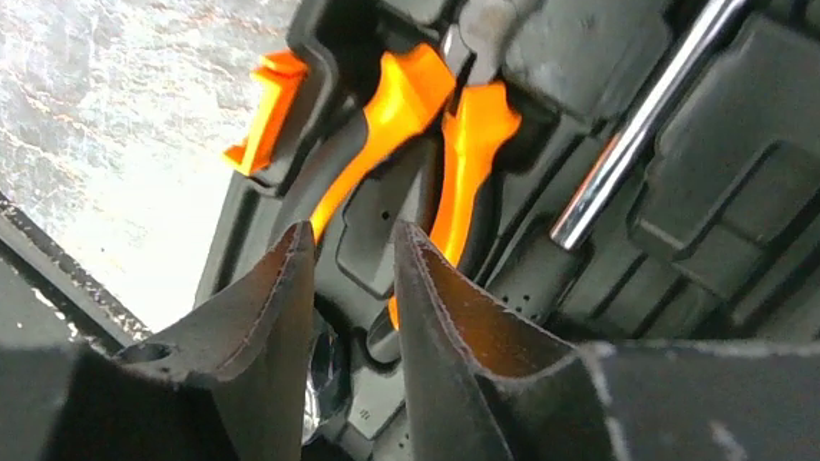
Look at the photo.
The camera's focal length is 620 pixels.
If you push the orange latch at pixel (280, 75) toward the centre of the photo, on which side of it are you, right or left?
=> left
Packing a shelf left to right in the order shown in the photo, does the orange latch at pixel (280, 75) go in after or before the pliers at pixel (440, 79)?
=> before
